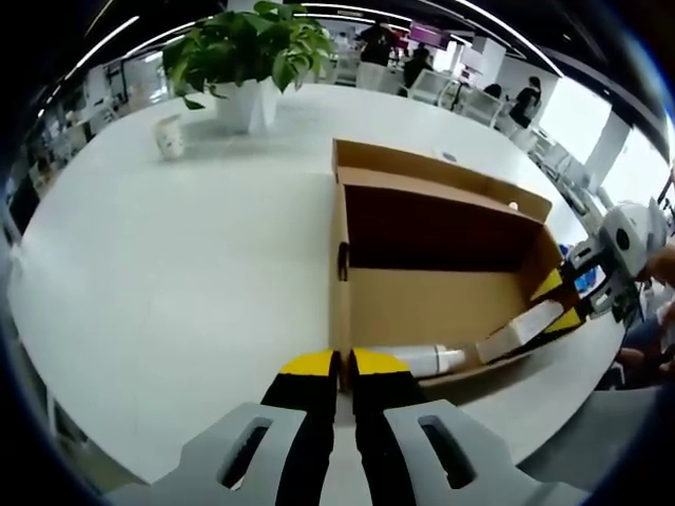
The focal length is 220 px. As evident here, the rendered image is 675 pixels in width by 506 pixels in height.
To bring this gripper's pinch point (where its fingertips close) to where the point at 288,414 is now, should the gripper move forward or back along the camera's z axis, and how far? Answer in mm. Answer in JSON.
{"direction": "back", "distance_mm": 67}

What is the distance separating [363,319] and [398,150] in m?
0.247

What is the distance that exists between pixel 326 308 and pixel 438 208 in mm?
145

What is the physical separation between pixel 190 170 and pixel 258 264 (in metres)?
0.264

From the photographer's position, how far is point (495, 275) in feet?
0.828

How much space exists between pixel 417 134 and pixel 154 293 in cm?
65.2

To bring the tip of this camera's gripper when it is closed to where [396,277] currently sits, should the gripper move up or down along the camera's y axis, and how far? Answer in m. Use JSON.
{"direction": "up", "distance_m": 0.024}

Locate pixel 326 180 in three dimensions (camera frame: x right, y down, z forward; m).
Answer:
(-0.028, -0.111, 0.334)

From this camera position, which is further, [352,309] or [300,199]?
[300,199]

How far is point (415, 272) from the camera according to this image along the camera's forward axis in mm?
238

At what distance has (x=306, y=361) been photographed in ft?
0.330

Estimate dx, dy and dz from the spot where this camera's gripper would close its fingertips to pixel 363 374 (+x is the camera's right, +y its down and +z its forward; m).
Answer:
(0.010, 0.001, -0.040)

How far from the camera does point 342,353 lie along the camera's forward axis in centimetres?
11.3

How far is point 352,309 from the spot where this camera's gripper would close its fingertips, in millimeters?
81

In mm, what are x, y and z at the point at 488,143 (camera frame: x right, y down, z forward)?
(561, -424, 663)

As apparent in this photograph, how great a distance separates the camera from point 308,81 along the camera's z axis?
227.9 cm

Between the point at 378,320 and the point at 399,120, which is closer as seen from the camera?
the point at 378,320

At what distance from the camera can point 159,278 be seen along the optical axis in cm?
19.7

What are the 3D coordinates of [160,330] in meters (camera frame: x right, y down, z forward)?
(-0.193, 0.081, 0.165)

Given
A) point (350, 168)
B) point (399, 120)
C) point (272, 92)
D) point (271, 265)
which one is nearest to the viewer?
point (271, 265)

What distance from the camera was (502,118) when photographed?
2306 mm

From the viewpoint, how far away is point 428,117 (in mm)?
670

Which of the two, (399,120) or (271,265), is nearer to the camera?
(271,265)

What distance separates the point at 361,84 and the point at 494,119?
195.2cm

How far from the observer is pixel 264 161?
1.142 ft

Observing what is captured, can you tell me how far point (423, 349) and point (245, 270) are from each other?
196 mm

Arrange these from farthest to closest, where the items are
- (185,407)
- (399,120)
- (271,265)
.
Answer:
(399,120) > (271,265) > (185,407)
